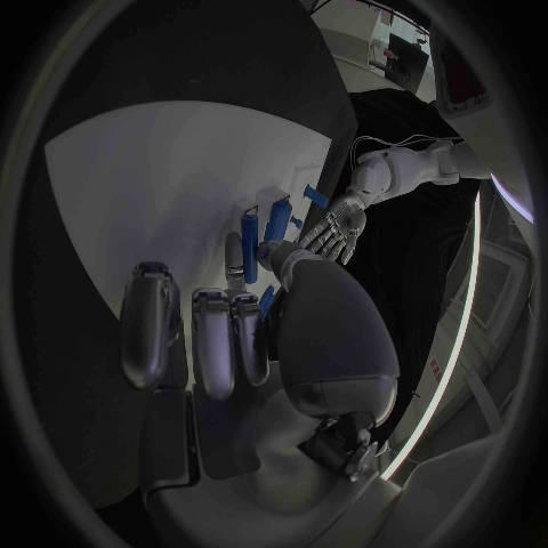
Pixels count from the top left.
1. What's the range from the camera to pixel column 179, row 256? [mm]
99 mm.
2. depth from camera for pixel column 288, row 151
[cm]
15.8 cm.
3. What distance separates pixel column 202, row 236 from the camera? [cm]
11.1 cm.
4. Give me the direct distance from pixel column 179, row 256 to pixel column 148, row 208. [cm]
4.0 cm.
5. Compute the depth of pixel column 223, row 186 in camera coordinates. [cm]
10.5 cm.
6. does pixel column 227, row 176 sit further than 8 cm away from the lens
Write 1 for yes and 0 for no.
1
